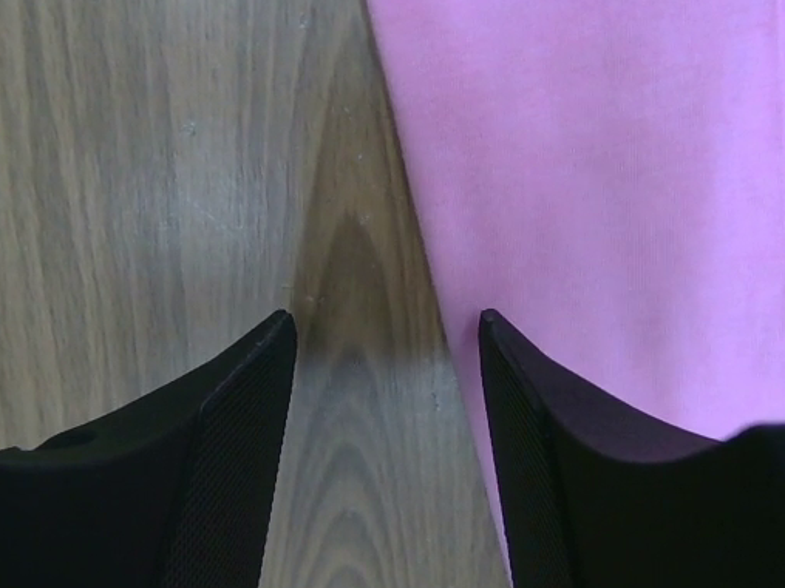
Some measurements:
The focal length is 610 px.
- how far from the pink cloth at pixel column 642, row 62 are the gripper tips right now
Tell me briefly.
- About 87 mm straight-line.
